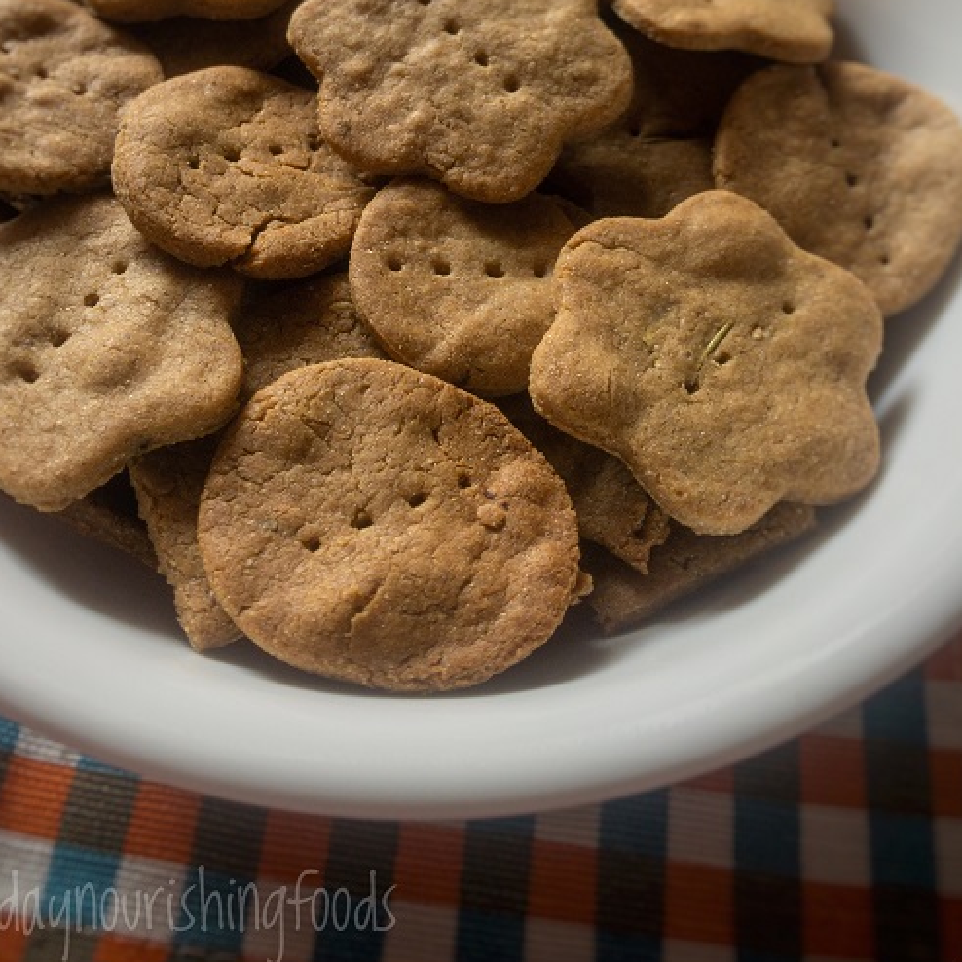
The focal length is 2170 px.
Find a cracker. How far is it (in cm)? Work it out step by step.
Position in the image: (388, 528)
Edges: (213, 466), (571, 598)
Size in the image = sqrt((571 - 213)**2 + (598 - 466)**2) = 382 px
True size ~ 5.2 cm
Distance from the camera = focal length * true size / size in the image = 2170 * 5.2 / 382 = 29.5 cm
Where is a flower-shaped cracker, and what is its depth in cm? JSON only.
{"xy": [61, 349], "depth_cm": 30.9}
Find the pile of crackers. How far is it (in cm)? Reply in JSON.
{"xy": [402, 234], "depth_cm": 31.3}
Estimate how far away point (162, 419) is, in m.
0.297
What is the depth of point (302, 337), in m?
0.314
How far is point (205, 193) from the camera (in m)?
0.314
